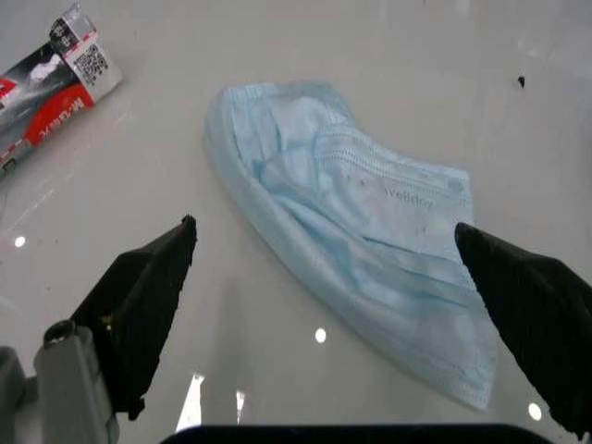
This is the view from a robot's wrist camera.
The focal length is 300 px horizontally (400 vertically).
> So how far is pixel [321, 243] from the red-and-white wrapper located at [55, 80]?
7 inches
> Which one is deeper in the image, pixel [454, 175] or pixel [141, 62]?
Pixel [141, 62]
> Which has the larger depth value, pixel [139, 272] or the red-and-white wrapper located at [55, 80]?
The red-and-white wrapper located at [55, 80]
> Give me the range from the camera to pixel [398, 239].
6 inches
